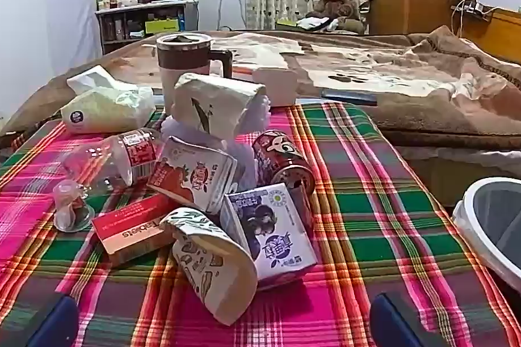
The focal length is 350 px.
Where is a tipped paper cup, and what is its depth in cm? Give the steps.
Pixel: (214, 266)
Opposite edges: (175, 209), (247, 307)
Size in the image = √((247 − 175)² + (307 − 209)²) = 122 px
Real size ≈ 8.9 cm
Depth = focal length × real size / size in the image = 350 × 8.9 / 122 = 25.5 cm
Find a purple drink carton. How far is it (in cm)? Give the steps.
Pixel: (274, 232)
Opposite edges: (247, 191), (286, 281)
Size in the image = √((286 − 247)² + (281 − 191)²) = 98 px
Real size ≈ 7.2 cm
Depth = focal length × real size / size in the image = 350 × 7.2 / 98 = 25.7 cm
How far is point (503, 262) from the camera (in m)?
0.25
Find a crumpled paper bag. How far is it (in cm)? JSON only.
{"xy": [217, 102], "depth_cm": 30.7}
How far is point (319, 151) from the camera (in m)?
0.44
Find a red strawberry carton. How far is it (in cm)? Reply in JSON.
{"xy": [192, 178], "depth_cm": 29.1}
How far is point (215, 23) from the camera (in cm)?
259.1
